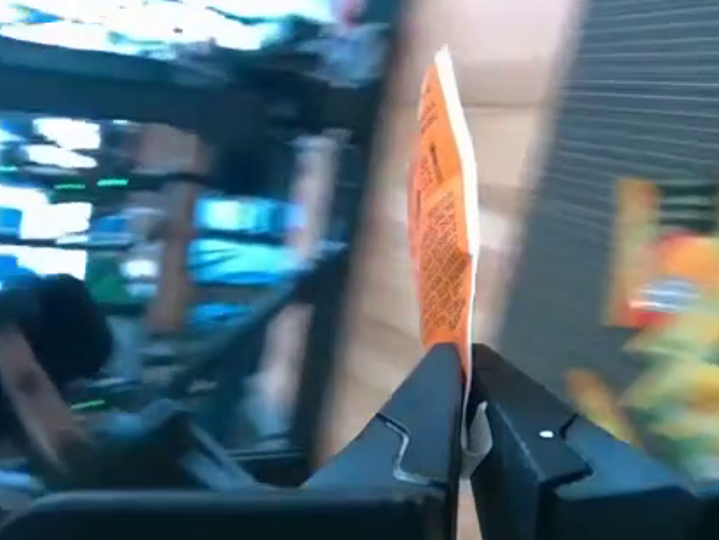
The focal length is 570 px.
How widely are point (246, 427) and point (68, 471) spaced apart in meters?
0.456

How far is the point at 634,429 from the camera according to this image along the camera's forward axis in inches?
10.38

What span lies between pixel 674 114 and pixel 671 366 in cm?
12.3

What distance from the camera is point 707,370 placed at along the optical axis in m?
0.228

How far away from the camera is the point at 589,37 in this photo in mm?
320

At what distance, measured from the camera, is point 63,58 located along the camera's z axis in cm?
44.7

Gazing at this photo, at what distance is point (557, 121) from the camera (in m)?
0.336

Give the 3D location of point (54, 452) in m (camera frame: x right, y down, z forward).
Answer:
(-0.083, 0.050, 0.163)

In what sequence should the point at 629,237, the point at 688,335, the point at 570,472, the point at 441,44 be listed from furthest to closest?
the point at 441,44 → the point at 629,237 → the point at 688,335 → the point at 570,472

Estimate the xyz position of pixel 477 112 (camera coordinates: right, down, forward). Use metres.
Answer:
(0.086, -0.114, 0.407)

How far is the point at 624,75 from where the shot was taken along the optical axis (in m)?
0.295

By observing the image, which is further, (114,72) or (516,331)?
(114,72)

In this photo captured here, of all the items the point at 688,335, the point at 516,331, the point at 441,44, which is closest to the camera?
the point at 688,335

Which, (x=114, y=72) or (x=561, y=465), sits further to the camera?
(x=114, y=72)

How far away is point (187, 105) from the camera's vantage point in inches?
19.60

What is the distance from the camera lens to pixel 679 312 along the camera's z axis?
0.246 metres

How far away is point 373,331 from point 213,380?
0.180 metres

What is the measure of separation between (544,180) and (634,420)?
0.151 metres

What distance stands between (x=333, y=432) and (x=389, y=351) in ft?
0.422

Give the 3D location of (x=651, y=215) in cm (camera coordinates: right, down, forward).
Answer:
(14.4, -2.7, 26.8)

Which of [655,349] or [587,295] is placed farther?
[587,295]

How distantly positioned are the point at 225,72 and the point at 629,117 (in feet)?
1.147

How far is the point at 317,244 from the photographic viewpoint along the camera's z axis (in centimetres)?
57.3
